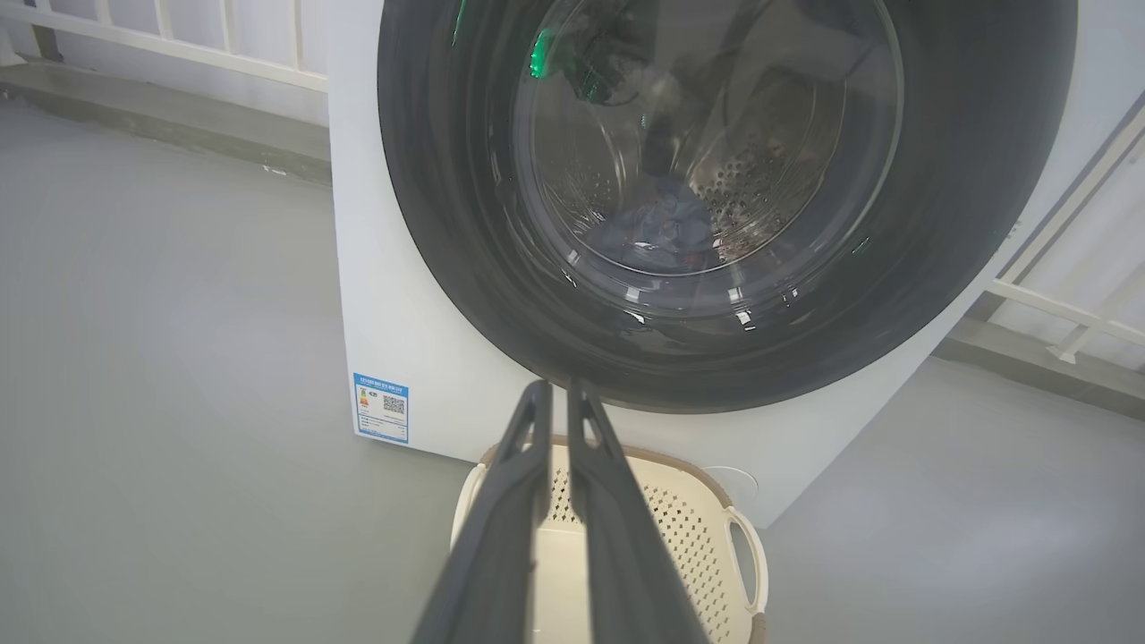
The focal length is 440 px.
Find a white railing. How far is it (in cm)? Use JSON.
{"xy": [145, 41], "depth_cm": 100.5}
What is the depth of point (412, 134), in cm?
32.3
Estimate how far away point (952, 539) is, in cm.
73.2
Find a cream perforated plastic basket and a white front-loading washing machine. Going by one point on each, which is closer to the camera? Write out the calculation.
Cream perforated plastic basket: at (690, 504), depth ≈ 53.1 cm
White front-loading washing machine: at (590, 135), depth ≈ 37.1 cm
Comparison: 37.1 < 53.1
Closer: white front-loading washing machine
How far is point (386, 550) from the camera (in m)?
0.49
